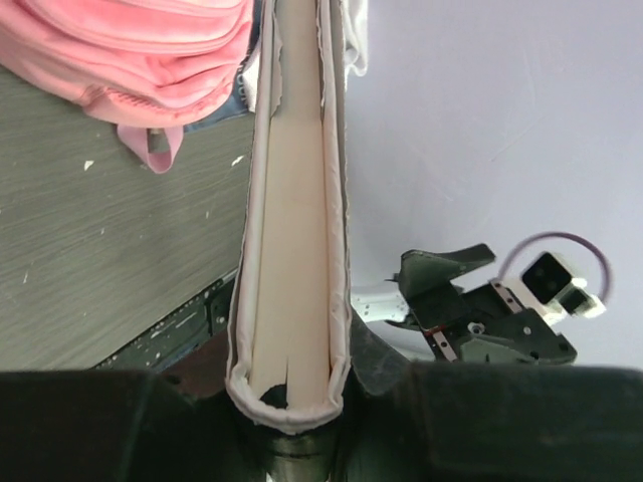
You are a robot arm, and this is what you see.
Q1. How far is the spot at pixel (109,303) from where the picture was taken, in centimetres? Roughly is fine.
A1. 41 centimetres

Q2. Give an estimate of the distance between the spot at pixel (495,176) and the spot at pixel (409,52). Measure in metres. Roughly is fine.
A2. 0.26 metres

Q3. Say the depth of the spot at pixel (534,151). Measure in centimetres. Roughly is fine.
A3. 72 centimetres

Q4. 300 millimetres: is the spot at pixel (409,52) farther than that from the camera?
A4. yes

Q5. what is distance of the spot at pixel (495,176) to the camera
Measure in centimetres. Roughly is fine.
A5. 75 centimetres

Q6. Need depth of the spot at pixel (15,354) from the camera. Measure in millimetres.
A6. 333 millimetres

